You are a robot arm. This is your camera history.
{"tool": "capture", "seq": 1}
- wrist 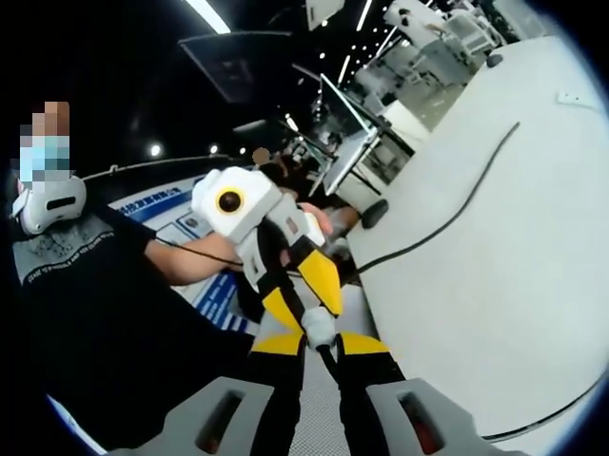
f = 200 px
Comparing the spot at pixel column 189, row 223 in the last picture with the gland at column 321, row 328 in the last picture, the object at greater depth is the spot at pixel column 189, row 223 in the last picture.
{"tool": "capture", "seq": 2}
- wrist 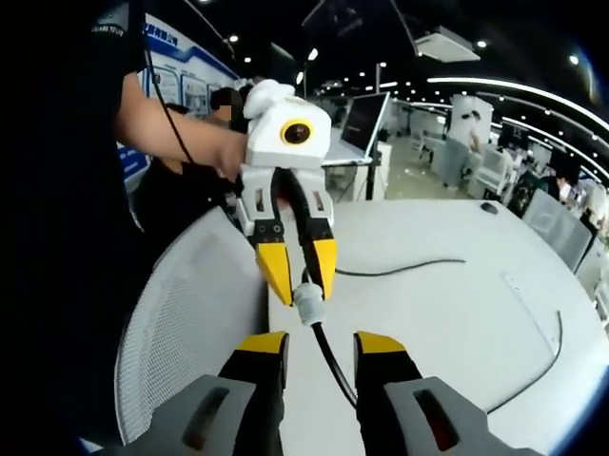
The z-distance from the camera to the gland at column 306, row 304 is 131 mm.
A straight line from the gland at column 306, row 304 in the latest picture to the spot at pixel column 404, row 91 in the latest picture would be 5942 mm long.
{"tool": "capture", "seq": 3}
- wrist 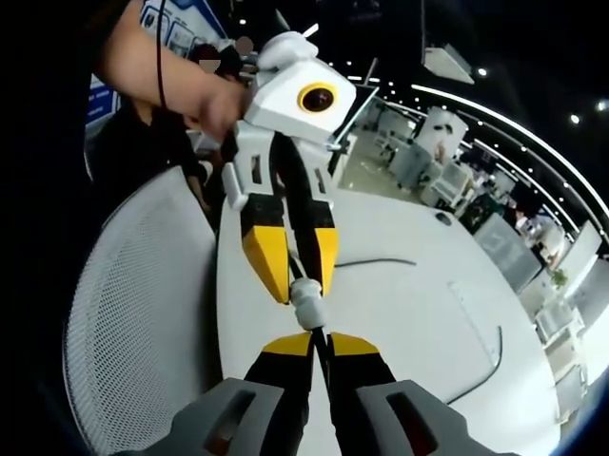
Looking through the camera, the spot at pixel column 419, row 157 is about 3061 mm away.
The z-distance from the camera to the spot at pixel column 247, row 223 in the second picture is 156 mm.
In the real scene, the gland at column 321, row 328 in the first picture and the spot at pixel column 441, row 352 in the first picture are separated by 175 mm, point to point.
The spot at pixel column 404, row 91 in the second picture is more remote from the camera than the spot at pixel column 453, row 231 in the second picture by 3374 mm.
